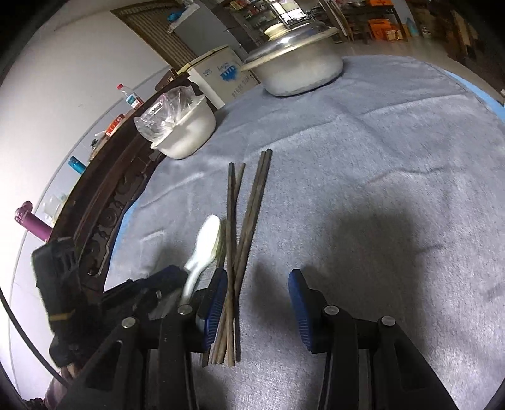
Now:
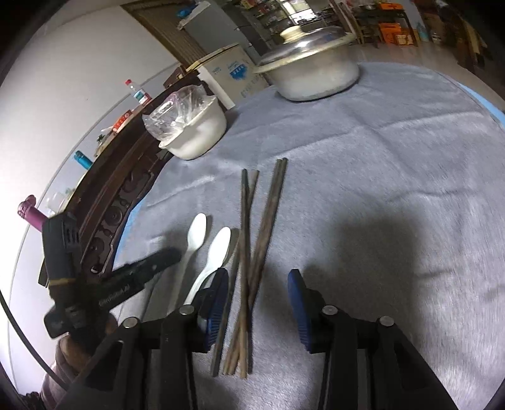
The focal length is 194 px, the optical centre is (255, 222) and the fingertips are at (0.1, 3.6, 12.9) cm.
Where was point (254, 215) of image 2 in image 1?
[240, 205]
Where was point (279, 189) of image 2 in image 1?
[264, 178]
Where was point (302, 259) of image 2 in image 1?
[286, 243]
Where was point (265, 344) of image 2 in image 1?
[252, 331]
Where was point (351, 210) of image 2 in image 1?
[333, 193]
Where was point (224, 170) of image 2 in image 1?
[213, 166]
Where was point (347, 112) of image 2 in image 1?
[331, 103]
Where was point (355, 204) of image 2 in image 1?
[338, 187]
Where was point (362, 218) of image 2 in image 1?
[345, 200]
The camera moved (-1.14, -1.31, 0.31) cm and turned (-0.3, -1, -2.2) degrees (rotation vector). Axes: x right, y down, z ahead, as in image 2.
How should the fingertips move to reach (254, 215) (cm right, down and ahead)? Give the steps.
Same point in image 1: (240, 205)
Lens distortion: small
With the camera's turn undone = (240, 205) rotated by (0.3, 1, 2.2) degrees = (244, 203)
Shift in y = 203 - 215 = -12 px
Pixels from centre = 203 - 222 = -19 px
Depth = (focal length * move down - pixels from centre * move ahead) / shift = (194 * (-1.31) - (-19) * 0.31) / (-12) = (-254.14 - (-5.89)) / (-12) = -248.25 / (-12) = 20.7 cm
Right of the camera = (x - centre x) * depth / focal length = (254 - 255) * 20.7 / 194 = -0.1 cm
Down from the camera = (y - centre y) * depth / focal length = (215 - 222) * 20.7 / 194 = -0.7 cm
Offset = (right, down, depth) - fingertips = (-0.1, -0.7, 20.7) - (0.1, 3.6, 12.9) = (-0.2, -4.3, 7.8) cm
Between the fingers? no
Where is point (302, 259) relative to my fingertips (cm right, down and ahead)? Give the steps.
Same point in image 1: (286, 243)
Lens distortion: small
With the camera's turn undone = (286, 243) rotated by (0.3, 1, 2.2) degrees = (289, 243)
Shift in y = 243 - 259 = -16 px
Pixels from centre = 243 - 222 = 21 px
Depth = (focal length * move down - pixels from centre * move ahead) / shift = (194 * (-1.31) - 21 * 0.31) / (-16) = (-254.14 - 6.51) / (-16) = -260.65 / (-16) = 16.3 cm
Right of the camera = (x - centre x) * depth / focal length = (302 - 255) * 16.3 / 194 = 3.9 cm
Down from the camera = (y - centre y) * depth / focal length = (259 - 222) * 16.3 / 194 = 3.1 cm
Offset = (right, down, depth) - fingertips = (3.9, 3.1, 16.3) - (0.1, 3.6, 12.9) = (3.8, -0.5, 3.4) cm
Between the fingers? no
